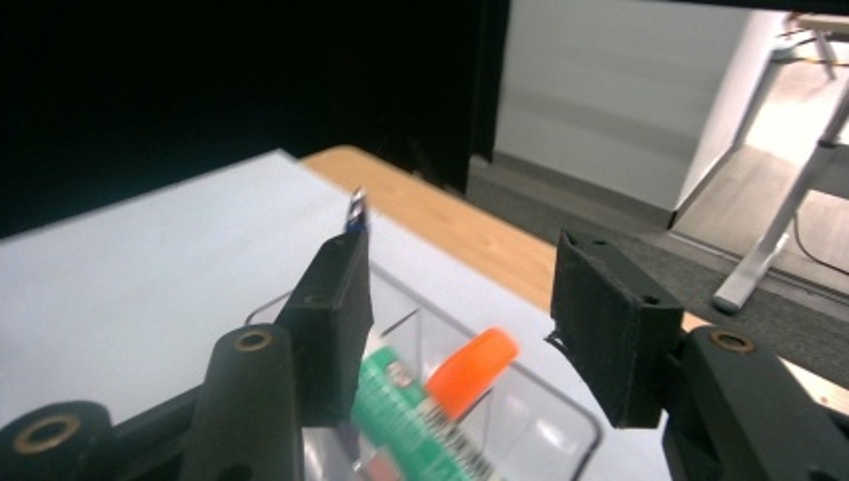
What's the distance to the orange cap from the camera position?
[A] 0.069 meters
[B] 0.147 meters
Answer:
[B]
